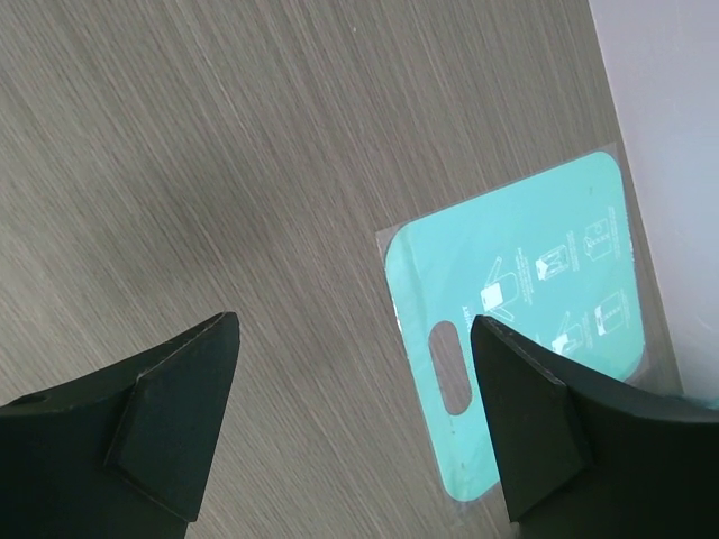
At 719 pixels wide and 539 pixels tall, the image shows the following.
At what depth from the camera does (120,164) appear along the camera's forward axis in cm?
23.7

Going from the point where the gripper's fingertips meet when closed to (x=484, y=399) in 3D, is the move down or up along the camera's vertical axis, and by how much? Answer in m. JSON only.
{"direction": "down", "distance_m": 0.022}

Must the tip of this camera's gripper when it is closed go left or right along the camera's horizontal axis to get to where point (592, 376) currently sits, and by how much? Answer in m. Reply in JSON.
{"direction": "right", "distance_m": 0.051}

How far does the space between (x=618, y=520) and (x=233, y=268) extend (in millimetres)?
237

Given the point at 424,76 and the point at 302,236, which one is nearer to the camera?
the point at 302,236

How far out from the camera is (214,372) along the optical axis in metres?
0.124

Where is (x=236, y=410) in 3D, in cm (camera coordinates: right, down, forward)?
(-7.9, 8.9, 27.7)

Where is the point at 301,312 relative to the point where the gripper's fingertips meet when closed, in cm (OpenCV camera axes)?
(-3.7, 1.1, 14.5)

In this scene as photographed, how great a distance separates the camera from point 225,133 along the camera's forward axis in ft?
0.862

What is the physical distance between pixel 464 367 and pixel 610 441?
309 mm

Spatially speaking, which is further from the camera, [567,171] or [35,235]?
[567,171]

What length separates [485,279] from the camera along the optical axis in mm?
372

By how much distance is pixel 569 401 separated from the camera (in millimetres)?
80

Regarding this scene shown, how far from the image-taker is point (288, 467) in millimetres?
297

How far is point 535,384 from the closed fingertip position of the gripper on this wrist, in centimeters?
6.8

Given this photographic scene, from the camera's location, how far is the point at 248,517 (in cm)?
28.6

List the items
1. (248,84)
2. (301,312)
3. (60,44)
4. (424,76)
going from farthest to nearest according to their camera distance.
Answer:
1. (424,76)
2. (301,312)
3. (248,84)
4. (60,44)

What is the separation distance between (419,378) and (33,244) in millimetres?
265

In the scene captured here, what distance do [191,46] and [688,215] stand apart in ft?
1.578

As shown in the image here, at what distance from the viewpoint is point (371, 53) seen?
306 millimetres

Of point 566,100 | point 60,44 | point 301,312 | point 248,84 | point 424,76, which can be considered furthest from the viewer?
point 566,100

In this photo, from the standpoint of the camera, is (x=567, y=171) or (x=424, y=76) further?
(x=567, y=171)

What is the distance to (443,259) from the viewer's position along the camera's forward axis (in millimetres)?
349

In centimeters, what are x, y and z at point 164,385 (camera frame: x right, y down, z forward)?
(-4.2, 2.5, 9.4)

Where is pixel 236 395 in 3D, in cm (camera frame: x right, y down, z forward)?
(-7.9, 8.0, 27.6)

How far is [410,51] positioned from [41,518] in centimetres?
33.6

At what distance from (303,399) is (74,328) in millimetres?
144
